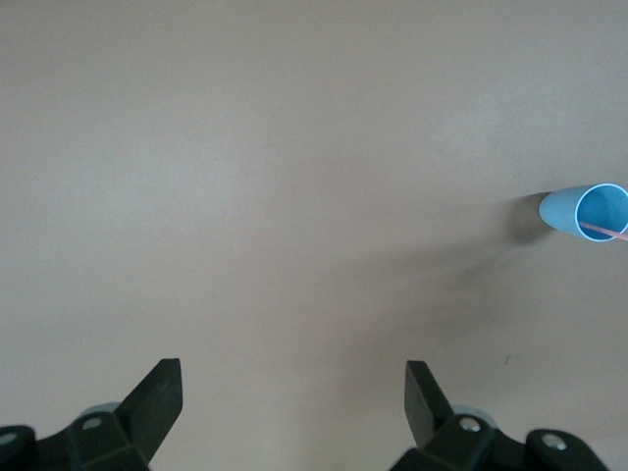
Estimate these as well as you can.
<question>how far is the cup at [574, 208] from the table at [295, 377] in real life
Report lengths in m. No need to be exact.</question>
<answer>0.49 m</answer>
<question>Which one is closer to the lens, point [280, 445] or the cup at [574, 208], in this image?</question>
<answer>the cup at [574, 208]</answer>
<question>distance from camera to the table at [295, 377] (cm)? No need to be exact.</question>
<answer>64 cm</answer>
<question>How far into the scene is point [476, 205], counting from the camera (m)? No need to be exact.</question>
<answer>0.60 m</answer>
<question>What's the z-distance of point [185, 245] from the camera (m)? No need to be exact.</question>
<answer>0.60 m</answer>
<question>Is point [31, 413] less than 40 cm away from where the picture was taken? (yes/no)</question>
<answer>no</answer>
